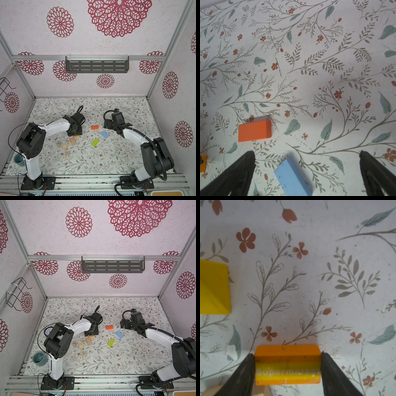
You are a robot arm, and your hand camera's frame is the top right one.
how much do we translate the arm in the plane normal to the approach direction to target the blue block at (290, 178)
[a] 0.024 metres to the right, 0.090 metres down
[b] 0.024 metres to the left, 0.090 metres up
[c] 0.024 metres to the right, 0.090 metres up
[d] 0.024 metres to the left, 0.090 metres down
d
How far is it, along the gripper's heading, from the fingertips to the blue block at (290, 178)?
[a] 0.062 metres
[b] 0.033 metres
b
